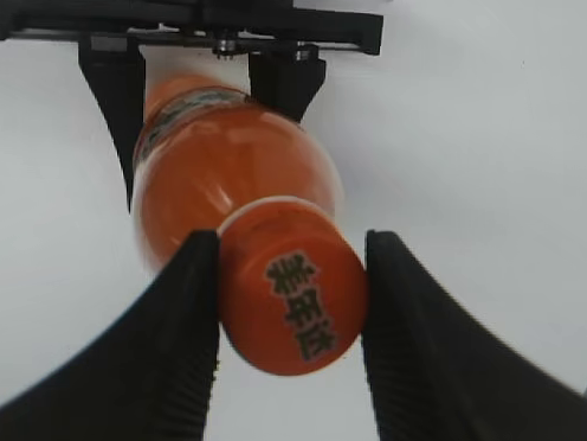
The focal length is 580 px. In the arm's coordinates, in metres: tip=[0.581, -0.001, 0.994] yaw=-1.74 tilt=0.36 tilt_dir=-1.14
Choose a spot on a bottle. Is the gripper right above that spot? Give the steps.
Bottle: pixel (227, 173)
Where the gripper would land: (294, 279)
Gap right in the picture ≈ -0.008 m
Gap up in the picture ≈ 0.017 m
Picture right, in the arm's axes = (cos(yaw), sin(yaw)) = (cos(-1.74), sin(-1.74)) = (-0.168, -0.986)
Picture up, in the arm's axes = (-sin(yaw), cos(yaw)) = (0.986, -0.168)
Move = gap right · picture right + gap up · picture up = -0.008 · (-0.168, -0.986) + 0.017 · (0.986, -0.168) = (0.018, 0.005) m
Goal = tip + move = (0.581, -0.001) + (0.018, 0.005) = (0.599, 0.004) m
Length of the move = √(0.018² + 0.005²) = 0.019 m
Lined up (within 0.02 m)? 0.019 < 0.02, so yes
